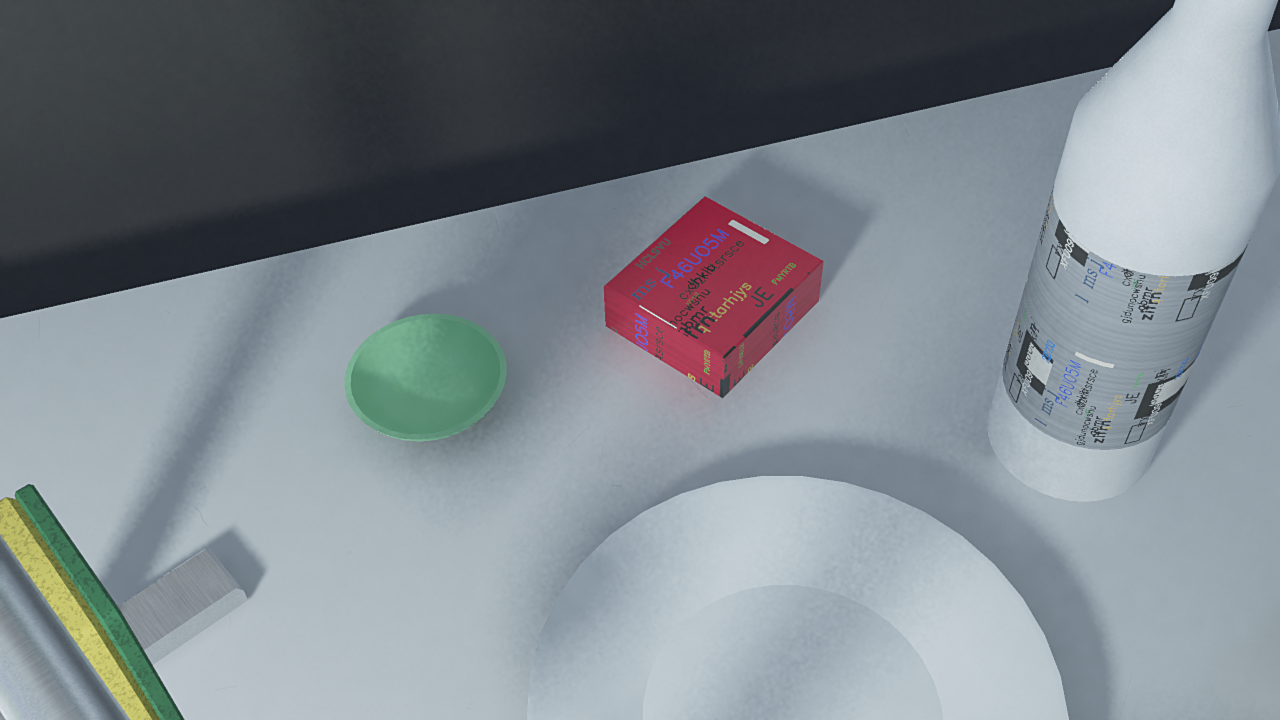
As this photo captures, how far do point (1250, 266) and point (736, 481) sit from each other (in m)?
0.312

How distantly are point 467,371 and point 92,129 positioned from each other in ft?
0.888

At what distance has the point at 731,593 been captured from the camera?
0.614m

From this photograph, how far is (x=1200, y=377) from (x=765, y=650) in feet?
0.870

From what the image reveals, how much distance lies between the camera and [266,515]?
2.129 feet

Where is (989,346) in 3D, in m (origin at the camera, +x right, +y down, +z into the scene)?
(0.174, -0.007, 0.706)

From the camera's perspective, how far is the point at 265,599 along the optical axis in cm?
62.1

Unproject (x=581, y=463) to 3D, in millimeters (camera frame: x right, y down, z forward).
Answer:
(-27, 48, 665)

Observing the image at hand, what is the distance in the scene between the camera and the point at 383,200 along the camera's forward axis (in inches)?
34.94

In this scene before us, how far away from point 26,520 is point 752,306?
366 mm

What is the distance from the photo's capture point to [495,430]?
26.68 inches

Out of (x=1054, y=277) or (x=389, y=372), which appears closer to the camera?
(x=1054, y=277)

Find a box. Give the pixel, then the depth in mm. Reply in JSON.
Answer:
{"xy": [713, 295], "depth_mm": 689}

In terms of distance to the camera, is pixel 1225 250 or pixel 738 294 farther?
pixel 738 294

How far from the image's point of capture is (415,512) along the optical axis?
0.649 m

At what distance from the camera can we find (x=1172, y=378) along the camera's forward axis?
0.585 meters

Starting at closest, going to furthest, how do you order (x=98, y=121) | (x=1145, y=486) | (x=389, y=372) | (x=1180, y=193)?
(x=1180, y=193)
(x=1145, y=486)
(x=389, y=372)
(x=98, y=121)

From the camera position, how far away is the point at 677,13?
0.849m
